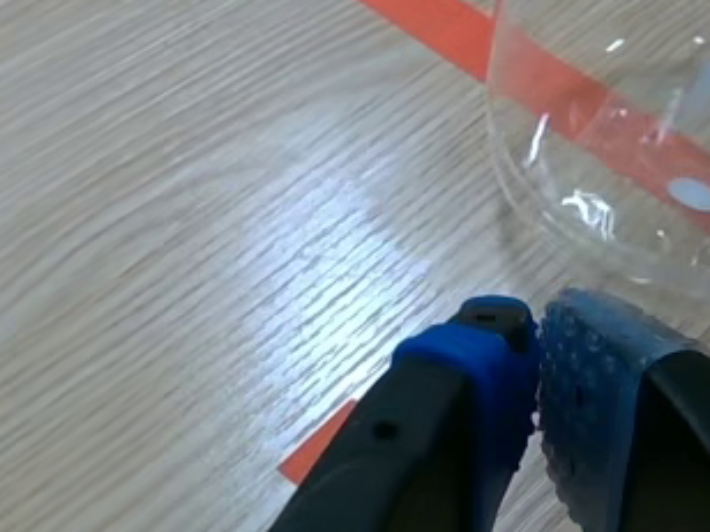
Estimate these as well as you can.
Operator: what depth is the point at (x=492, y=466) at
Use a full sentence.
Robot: Relative to the camera, the point at (x=492, y=466) sits at a depth of 112 millimeters.
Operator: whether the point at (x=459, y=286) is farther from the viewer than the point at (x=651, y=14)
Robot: Nope.
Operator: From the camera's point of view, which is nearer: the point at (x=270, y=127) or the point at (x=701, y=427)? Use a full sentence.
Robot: In the comparison between the point at (x=270, y=127) and the point at (x=701, y=427), the closer to the camera is the point at (x=701, y=427).
